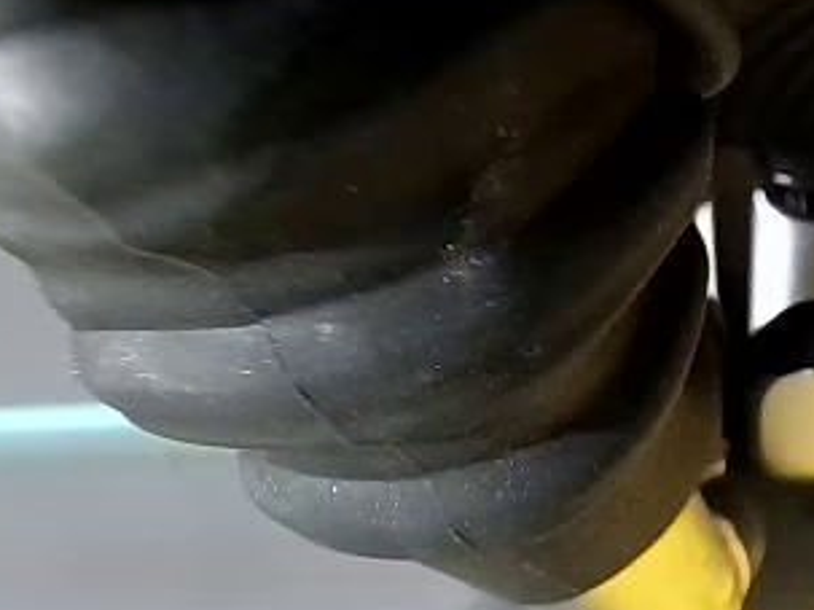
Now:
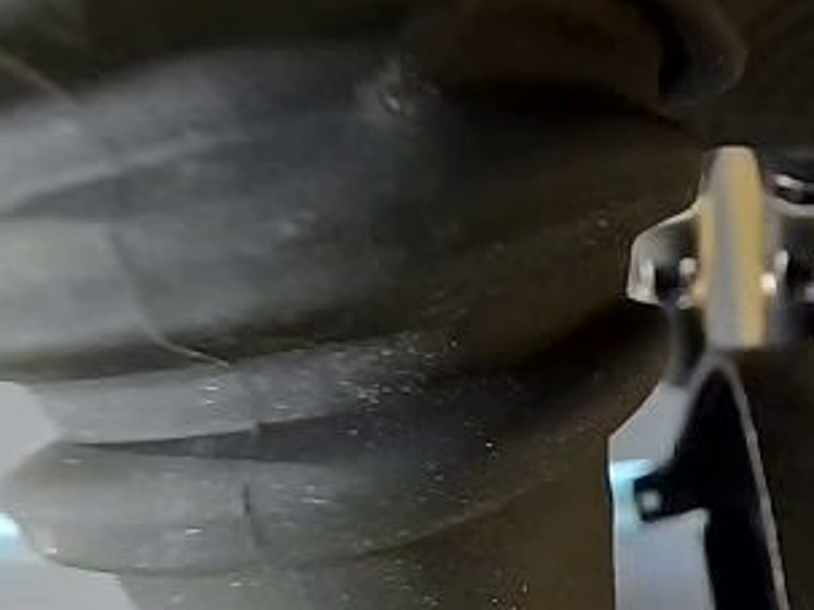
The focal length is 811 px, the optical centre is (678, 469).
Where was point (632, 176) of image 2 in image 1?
on the gripper
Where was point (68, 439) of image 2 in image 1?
on the gripper
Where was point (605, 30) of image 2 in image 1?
on the gripper
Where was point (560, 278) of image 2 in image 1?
on the gripper
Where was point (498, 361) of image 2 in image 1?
on the gripper
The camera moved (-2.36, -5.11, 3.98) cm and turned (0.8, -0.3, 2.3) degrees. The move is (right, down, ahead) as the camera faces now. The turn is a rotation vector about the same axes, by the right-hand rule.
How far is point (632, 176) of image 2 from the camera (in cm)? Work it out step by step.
Same point in image 1: it moves with the camera, so can't triangulate
Depth by eye ≈ 6.3 cm
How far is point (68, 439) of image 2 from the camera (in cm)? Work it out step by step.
Same point in image 1: it moves with the camera, so can't triangulate
Depth by eye ≈ 6.4 cm
